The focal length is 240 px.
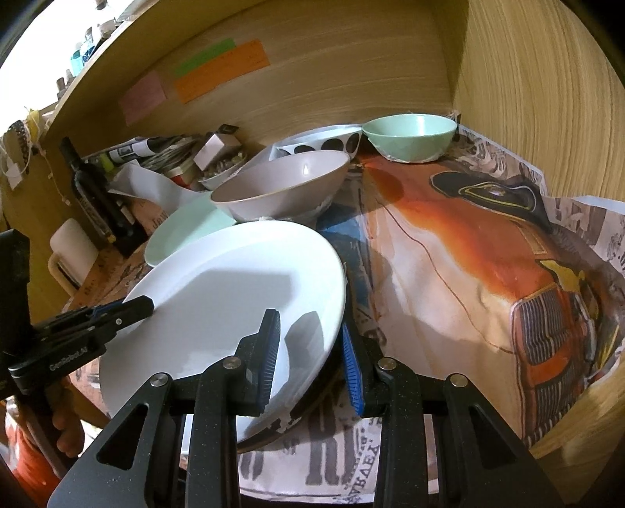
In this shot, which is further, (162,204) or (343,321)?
(162,204)

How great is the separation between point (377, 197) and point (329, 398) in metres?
0.212

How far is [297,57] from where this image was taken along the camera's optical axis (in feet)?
1.022

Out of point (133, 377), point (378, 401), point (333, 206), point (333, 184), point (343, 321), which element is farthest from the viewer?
point (333, 206)

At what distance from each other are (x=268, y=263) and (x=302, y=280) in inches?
1.40

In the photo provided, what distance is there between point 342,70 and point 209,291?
406mm

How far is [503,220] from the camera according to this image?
15.9 centimetres

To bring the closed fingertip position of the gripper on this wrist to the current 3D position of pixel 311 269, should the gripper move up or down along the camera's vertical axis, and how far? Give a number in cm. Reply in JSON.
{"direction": "up", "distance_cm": 3.1}

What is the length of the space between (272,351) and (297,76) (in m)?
0.439

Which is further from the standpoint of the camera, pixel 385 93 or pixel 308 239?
pixel 385 93

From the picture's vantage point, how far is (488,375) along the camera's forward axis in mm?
94

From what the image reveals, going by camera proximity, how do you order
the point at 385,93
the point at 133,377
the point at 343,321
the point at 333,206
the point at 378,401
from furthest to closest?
the point at 385,93 > the point at 333,206 > the point at 133,377 > the point at 343,321 > the point at 378,401

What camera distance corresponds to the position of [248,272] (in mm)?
174

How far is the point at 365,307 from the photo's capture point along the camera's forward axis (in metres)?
0.149

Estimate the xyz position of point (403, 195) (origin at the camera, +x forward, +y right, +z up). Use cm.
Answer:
(24.4, 10.8, 7.1)

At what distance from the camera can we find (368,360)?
7.9cm

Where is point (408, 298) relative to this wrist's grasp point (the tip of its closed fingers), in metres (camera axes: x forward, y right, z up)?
(0.013, 0.064, 0.012)

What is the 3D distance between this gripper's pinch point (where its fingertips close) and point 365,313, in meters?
0.040

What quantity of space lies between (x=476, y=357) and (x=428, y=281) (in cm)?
6.1

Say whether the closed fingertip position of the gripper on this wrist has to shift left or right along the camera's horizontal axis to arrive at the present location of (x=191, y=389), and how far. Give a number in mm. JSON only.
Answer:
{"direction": "left", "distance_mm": 39}

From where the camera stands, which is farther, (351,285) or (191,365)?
(351,285)

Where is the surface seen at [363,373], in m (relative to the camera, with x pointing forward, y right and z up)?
(0.072, 0.019, -0.038)

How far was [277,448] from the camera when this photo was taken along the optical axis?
0.105 metres

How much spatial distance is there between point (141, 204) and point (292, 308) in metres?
0.399

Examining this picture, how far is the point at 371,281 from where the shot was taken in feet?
0.540

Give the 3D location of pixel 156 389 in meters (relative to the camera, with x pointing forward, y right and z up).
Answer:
(0.058, -0.048, -0.041)

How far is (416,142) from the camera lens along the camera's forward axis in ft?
0.825
